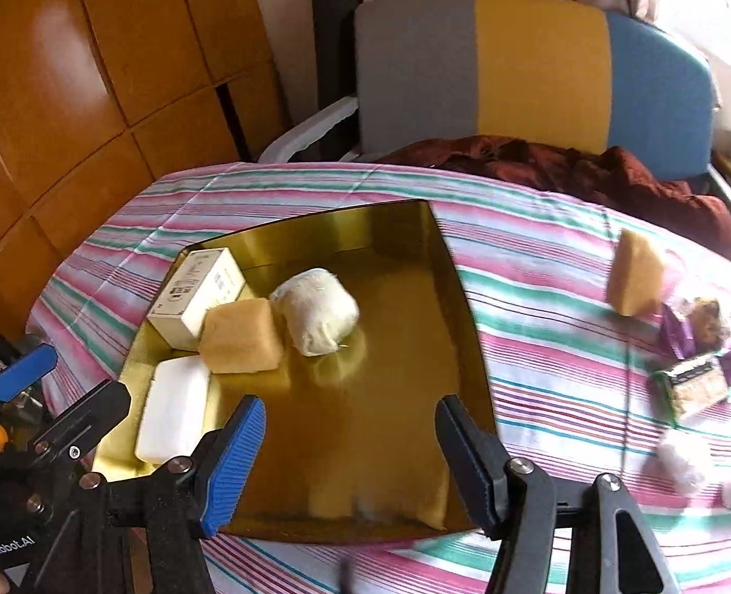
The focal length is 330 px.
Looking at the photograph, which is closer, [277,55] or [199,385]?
[199,385]

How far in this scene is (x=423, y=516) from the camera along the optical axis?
17.0cm

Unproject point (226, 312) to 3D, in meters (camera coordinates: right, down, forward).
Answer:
(-0.122, 0.013, 0.270)

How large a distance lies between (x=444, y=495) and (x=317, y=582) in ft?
0.327

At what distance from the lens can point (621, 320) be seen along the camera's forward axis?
0.241 meters

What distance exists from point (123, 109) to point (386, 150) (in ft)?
2.753

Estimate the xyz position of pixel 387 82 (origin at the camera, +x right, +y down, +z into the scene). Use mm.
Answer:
(74, -650, 842)

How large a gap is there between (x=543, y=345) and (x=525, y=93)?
0.790 meters

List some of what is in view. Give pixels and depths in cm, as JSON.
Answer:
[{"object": "gold tray", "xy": [456, 281], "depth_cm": 23.0}, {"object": "yellow sponge", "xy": [241, 337], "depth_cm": 24.6}, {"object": "rolled sock", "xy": [315, 311], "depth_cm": 24.5}]

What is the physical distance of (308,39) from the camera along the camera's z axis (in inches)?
40.88

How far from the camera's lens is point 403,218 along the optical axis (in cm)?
31.9

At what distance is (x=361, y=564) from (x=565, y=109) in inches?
38.98

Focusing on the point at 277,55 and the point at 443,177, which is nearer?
the point at 443,177

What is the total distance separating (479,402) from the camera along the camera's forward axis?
18.4 cm

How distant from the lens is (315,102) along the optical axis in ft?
4.138

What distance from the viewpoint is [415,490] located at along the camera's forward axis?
0.600 ft

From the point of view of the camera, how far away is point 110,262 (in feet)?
1.507

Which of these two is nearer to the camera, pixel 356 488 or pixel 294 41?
pixel 356 488
